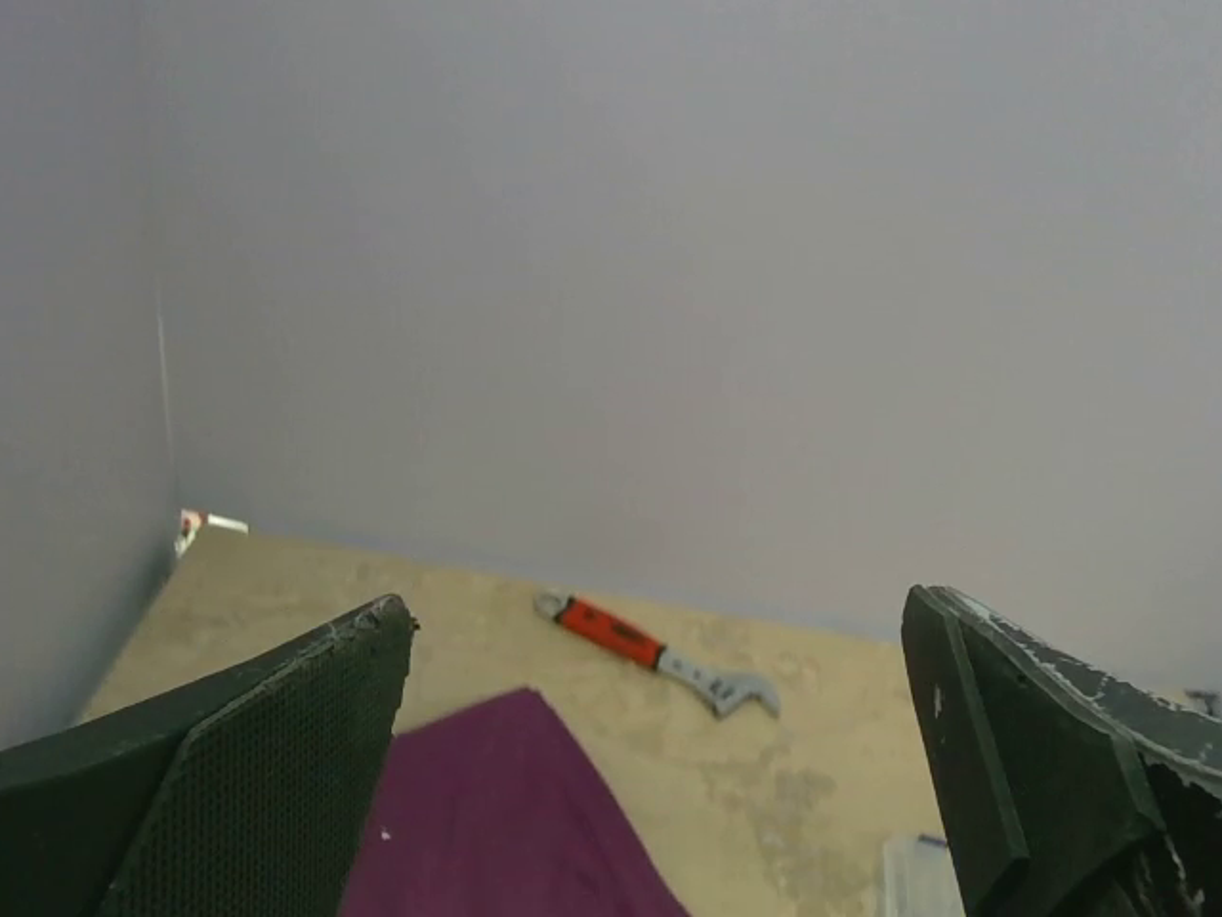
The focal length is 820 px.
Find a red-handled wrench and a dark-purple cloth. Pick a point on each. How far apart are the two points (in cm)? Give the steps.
Red-handled wrench: pixel (585, 619), depth ≈ 78.8 cm
Dark-purple cloth: pixel (501, 839), depth ≈ 55.4 cm
Gap across the image ≈ 10.8 cm
Depth gap = 78.8 - 55.4 = 23.4 cm
Distance = √(gap across the image² + depth gap²) = √(10.8² + 23.4²) = 25.8 cm
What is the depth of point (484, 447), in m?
0.73
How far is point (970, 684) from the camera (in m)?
0.11
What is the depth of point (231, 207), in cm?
58.2
